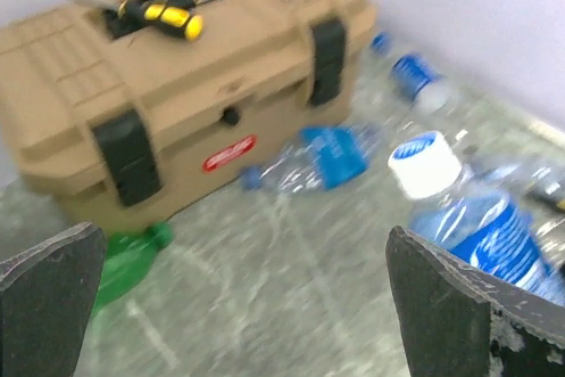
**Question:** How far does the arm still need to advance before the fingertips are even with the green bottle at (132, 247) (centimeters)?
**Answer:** 20.8 centimeters

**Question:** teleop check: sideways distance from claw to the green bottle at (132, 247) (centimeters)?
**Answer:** Left: 14.5 centimeters

